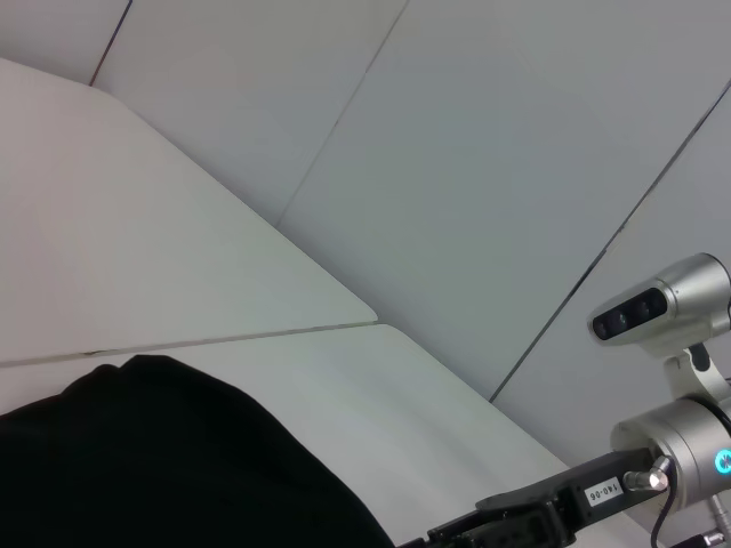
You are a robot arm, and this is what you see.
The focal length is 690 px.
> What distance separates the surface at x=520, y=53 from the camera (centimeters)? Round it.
It's roughly 84 cm from the lens.
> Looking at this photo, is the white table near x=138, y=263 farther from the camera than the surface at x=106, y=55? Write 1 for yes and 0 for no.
0
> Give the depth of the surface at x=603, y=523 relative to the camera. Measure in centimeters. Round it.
Looks like 72 cm.
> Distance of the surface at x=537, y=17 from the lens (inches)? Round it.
Around 32 in.
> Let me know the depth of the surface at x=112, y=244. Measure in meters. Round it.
Roughly 0.62 m.
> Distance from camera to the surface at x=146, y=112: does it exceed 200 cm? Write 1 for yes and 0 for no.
0
